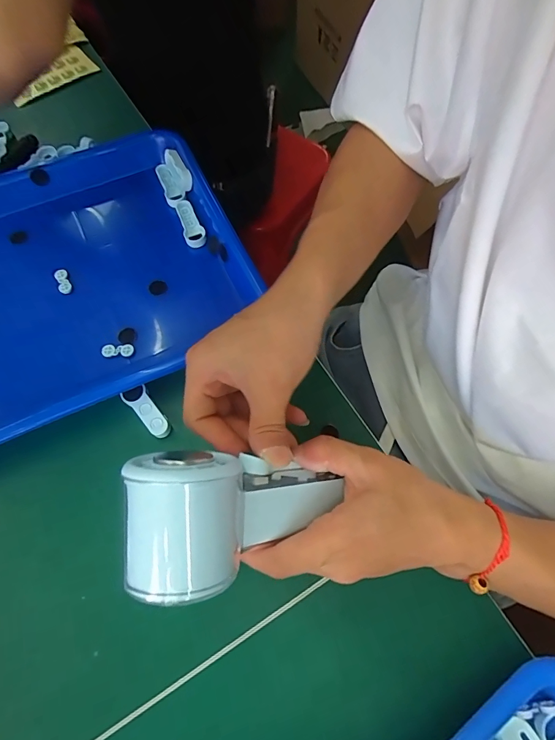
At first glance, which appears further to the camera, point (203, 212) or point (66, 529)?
point (203, 212)

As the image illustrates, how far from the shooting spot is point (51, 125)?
1.448 ft

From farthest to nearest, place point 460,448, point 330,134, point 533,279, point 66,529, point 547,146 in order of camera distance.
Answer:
point 330,134, point 460,448, point 66,529, point 533,279, point 547,146

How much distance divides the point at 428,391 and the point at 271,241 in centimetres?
54.6

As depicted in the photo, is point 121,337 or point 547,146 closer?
point 547,146

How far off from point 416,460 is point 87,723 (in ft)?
0.940

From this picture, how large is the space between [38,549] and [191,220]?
29.0 centimetres

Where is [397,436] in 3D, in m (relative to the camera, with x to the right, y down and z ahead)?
(0.108, 0.060, 0.353)

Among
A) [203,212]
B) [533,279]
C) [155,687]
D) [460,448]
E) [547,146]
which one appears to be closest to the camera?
[547,146]

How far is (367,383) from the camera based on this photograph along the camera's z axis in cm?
38.9

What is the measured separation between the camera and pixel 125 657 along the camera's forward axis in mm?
241

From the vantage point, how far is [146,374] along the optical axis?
283mm

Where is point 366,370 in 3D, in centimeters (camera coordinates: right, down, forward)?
(8.9, 0.1, 39.4)

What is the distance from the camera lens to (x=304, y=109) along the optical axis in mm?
1472

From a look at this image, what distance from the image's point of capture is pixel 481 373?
0.252 m

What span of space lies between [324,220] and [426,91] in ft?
0.321

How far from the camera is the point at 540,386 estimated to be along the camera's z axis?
0.705 feet

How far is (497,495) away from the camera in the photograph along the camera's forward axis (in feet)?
0.997

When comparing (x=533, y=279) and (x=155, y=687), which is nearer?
(x=533, y=279)

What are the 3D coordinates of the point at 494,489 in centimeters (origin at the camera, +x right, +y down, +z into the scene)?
(16.8, 9.2, 30.4)

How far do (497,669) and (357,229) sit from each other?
0.291 meters

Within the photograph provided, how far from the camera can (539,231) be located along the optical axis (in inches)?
7.53

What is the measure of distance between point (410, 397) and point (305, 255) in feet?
0.566
